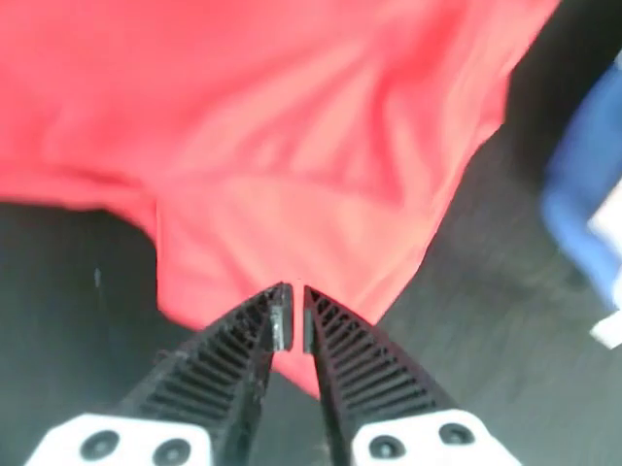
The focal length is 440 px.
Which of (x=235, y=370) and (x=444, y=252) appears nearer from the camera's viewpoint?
(x=235, y=370)

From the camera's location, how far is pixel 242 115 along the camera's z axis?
0.692 ft

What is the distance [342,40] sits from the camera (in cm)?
20.1

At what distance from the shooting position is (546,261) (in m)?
0.236

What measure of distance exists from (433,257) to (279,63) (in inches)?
4.97

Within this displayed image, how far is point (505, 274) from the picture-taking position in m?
0.238

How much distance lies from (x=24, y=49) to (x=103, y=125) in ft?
0.159

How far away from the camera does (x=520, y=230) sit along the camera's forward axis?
0.231m

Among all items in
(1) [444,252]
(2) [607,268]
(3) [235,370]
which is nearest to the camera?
(3) [235,370]

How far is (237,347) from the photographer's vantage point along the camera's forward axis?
0.337ft

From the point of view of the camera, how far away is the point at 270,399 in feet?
0.871

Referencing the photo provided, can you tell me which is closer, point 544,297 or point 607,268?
point 607,268

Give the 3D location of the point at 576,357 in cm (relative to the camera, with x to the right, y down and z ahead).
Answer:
(14.6, 7.2, 25.3)

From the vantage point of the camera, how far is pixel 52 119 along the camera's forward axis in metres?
0.213

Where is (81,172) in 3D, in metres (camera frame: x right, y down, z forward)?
(-0.120, -0.030, 0.219)

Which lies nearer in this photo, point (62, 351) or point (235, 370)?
point (235, 370)

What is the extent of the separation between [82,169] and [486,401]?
25.8 centimetres

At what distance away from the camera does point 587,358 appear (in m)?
0.254

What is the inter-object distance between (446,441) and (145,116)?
195 millimetres

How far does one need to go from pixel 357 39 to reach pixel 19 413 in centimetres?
29.6

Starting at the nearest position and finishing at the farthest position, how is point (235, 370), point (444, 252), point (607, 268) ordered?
point (235, 370) < point (607, 268) < point (444, 252)

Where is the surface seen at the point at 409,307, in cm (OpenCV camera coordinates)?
(4.9, 4.1, 24.5)

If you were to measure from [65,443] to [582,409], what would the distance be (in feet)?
0.937
